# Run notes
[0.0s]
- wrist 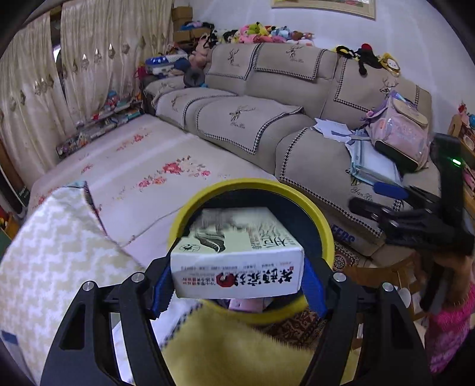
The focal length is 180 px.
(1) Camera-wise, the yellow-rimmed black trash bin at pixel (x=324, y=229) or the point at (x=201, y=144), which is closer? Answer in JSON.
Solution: {"result": "yellow-rimmed black trash bin at pixel (x=324, y=229)"}
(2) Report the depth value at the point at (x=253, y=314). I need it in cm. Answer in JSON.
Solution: {"result_cm": 17.1}
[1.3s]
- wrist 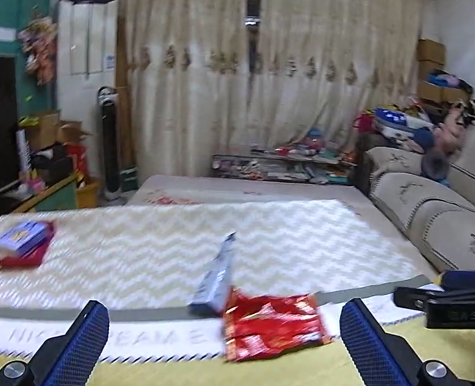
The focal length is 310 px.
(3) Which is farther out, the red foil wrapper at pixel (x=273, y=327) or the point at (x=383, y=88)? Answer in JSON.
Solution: {"result": "point at (x=383, y=88)"}
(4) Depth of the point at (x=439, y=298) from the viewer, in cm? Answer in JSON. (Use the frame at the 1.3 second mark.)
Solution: {"result_cm": 18.0}
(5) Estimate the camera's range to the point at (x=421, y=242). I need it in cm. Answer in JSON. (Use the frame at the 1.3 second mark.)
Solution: {"result_cm": 147.4}
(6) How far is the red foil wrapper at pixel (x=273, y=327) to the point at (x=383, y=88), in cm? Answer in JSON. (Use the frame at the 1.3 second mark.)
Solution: {"result_cm": 304.2}
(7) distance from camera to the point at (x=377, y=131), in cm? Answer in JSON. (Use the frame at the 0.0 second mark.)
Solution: {"result_cm": 62.1}
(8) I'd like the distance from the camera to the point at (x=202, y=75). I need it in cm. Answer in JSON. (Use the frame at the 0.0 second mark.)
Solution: {"result_cm": 169.0}
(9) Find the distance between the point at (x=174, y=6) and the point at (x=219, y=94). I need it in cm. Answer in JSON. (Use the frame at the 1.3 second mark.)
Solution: {"result_cm": 97.5}
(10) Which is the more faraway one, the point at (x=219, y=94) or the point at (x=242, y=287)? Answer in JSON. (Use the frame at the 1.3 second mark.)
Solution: {"result": "point at (x=219, y=94)"}
